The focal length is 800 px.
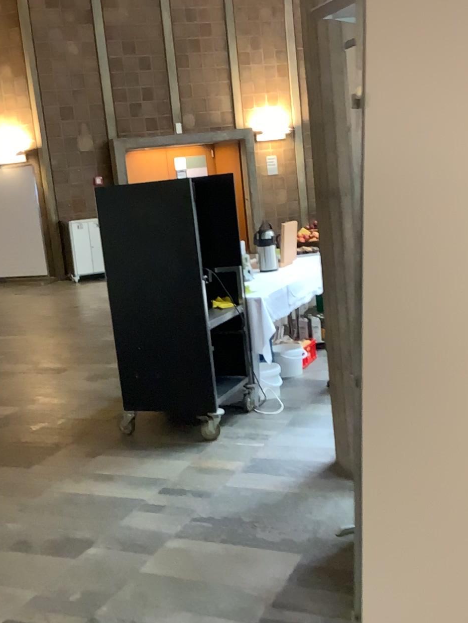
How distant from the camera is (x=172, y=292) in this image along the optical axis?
4.50 m

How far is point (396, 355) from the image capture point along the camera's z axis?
161 cm

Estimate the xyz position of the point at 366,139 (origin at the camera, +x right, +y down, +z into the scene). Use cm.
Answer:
(26, -34, 158)

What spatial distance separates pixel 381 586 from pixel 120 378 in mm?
3223

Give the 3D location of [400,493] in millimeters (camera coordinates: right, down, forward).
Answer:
(345, 379, 1665)

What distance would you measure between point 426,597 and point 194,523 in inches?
79.7

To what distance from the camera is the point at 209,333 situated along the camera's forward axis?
4857mm

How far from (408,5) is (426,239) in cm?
42

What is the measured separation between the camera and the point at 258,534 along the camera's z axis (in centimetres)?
337

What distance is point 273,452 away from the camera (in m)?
4.35

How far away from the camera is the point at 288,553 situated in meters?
3.20

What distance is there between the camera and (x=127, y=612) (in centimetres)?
285

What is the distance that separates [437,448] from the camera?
1.52 metres

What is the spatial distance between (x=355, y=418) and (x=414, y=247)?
2.37 meters

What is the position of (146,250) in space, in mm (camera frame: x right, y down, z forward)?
(-498, -343, 4515)

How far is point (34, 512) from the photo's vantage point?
381cm
